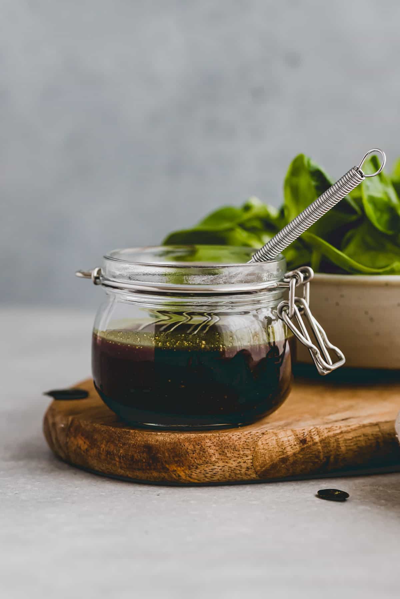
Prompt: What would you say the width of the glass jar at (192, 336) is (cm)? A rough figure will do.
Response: 9 cm

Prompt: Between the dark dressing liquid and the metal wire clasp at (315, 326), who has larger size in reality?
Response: The dark dressing liquid

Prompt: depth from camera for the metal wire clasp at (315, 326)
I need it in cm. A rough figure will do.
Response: 51 cm

